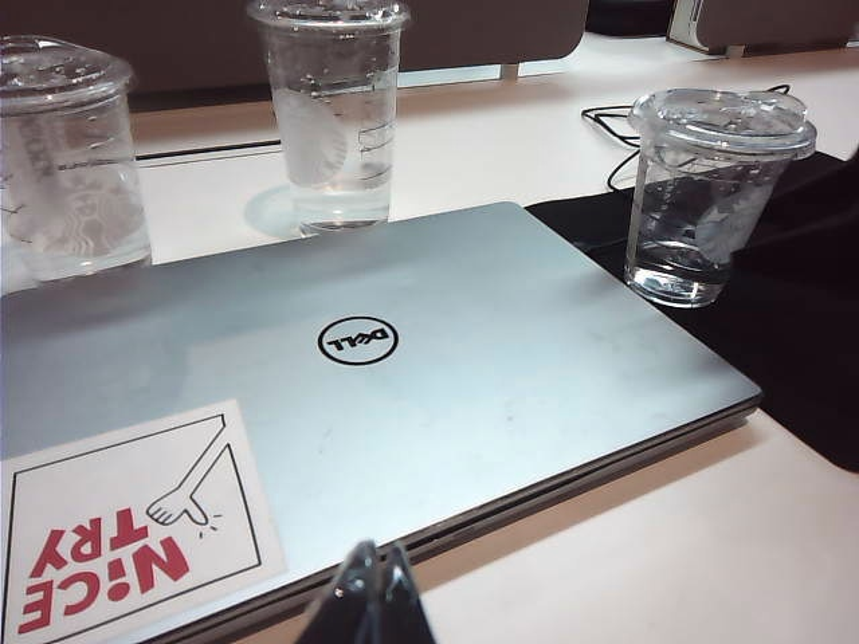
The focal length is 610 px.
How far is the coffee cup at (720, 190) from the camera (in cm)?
35.4
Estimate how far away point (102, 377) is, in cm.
28.0
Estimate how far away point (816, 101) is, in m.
0.78
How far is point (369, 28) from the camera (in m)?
0.34
